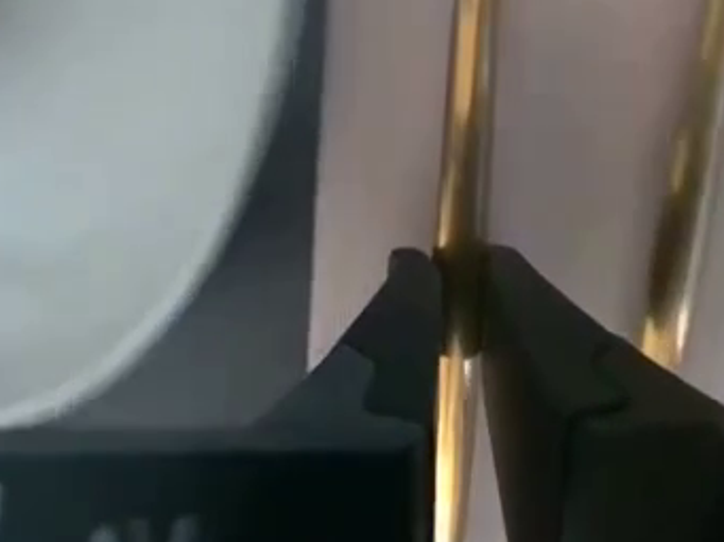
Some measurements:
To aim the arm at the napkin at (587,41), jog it 18 mm right and 38 mm up.
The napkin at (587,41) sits 103 mm from the camera.
